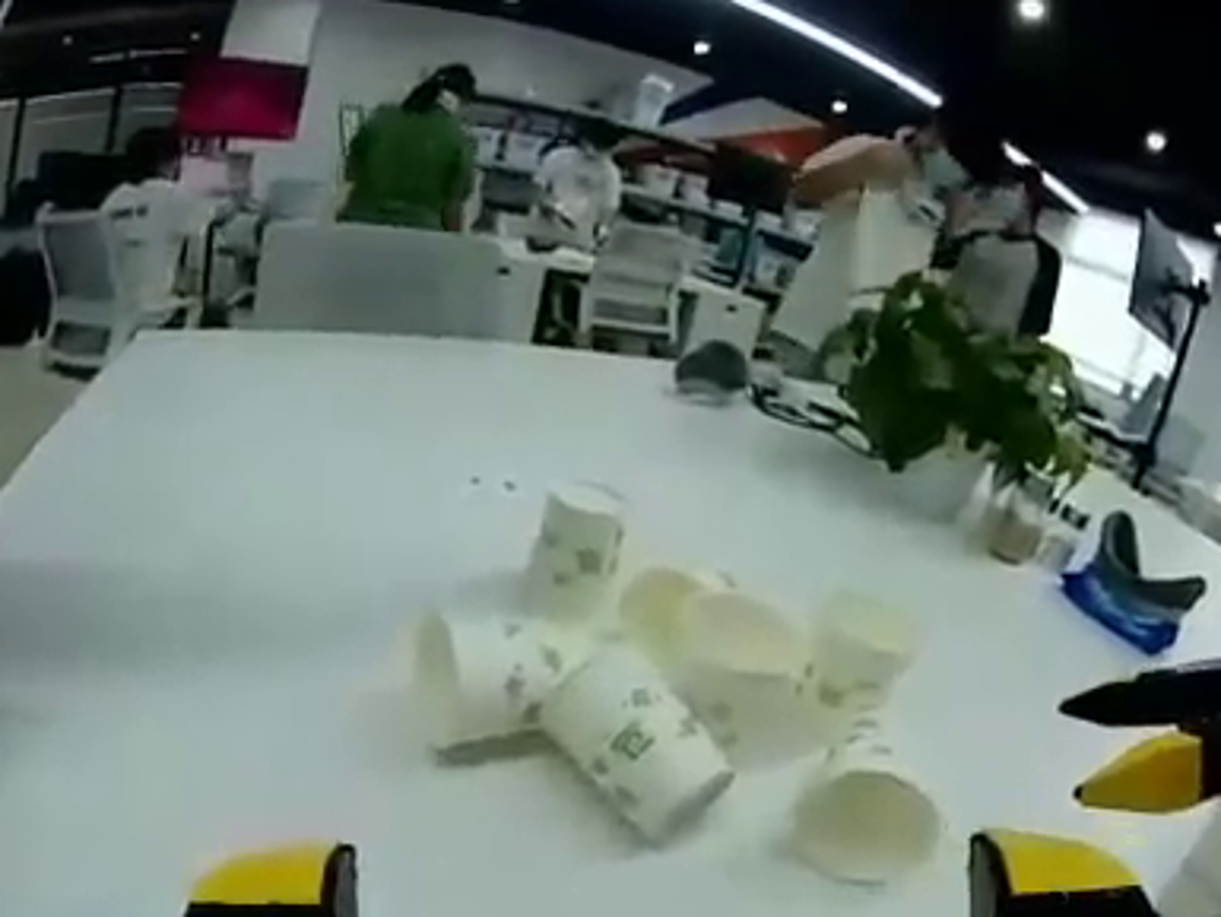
Prompt: From where this photo was taken, how far away is the green plant at (937, 379) (millimeters)? Reply in plain English.
Response: The distance from the camera to the green plant at (937, 379) comes out to 767 mm.

Prompt: how long the cup at (613, 718) in real life
Measure in millimeters. Reply in plain English.
Response: The physical length of the cup at (613, 718) comes to roughly 97 mm.

Prompt: depth of the cup at (613, 718)
Measure in millimeters. Reply in plain English.
Response: The distance between the lens and the cup at (613, 718) is 321 mm.

